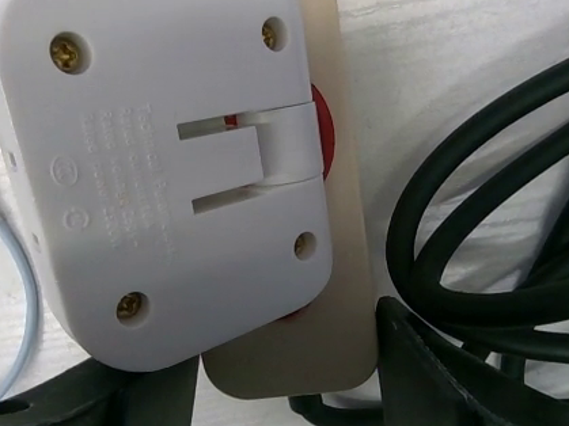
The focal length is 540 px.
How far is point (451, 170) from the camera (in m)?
0.134
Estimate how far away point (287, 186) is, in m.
0.101
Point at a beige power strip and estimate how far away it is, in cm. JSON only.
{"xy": [319, 352], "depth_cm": 12.7}
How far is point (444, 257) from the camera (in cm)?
13.6
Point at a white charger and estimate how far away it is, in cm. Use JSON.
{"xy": [148, 82], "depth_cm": 7.9}
